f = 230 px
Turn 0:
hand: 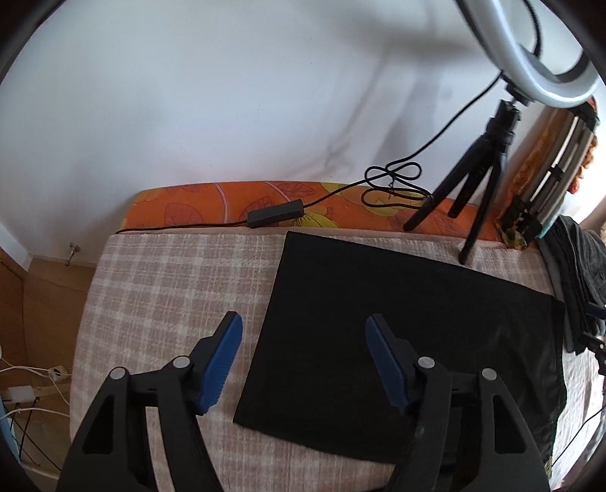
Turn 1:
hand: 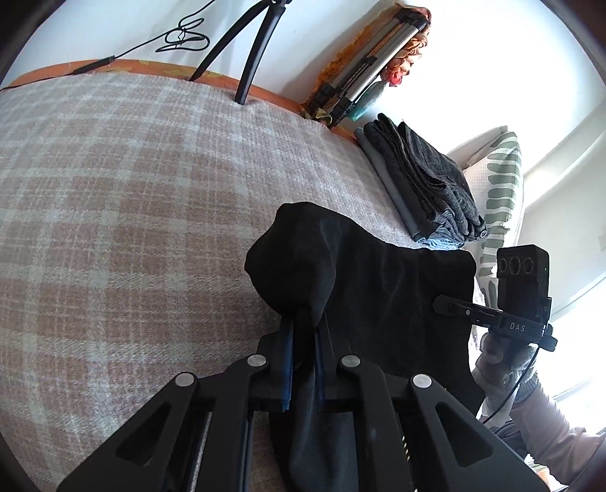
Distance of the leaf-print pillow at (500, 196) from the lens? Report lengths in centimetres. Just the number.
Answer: 53.9
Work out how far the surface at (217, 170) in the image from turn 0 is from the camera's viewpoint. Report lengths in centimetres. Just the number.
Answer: 28.5
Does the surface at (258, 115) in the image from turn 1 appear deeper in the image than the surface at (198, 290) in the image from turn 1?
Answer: Yes
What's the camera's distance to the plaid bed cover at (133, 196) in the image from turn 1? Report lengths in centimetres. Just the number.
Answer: 12.1
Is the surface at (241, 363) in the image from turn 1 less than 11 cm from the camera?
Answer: Yes
